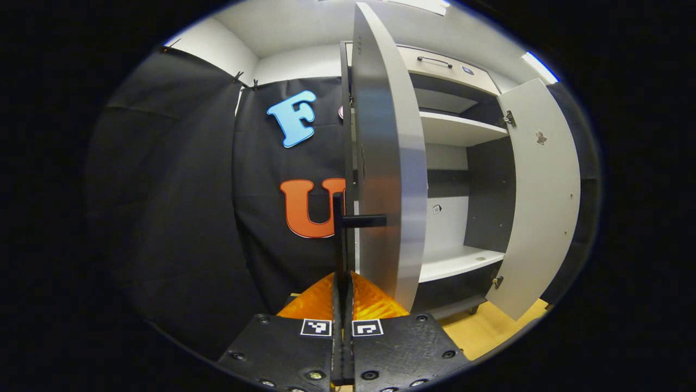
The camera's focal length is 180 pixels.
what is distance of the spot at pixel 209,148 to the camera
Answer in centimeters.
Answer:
The camera is 52.6 cm from the spot at pixel 209,148.
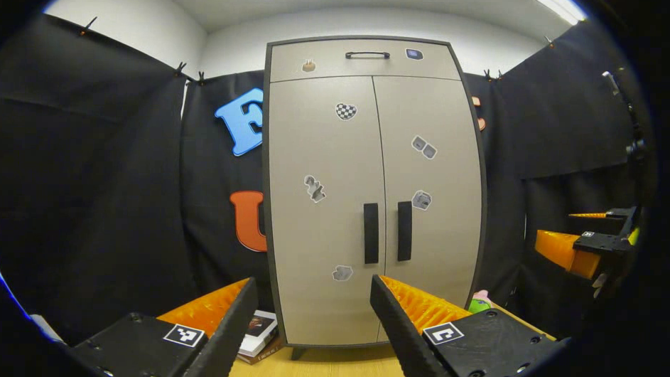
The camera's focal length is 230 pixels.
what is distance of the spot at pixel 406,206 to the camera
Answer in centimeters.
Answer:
The camera is 47.7 cm from the spot at pixel 406,206.
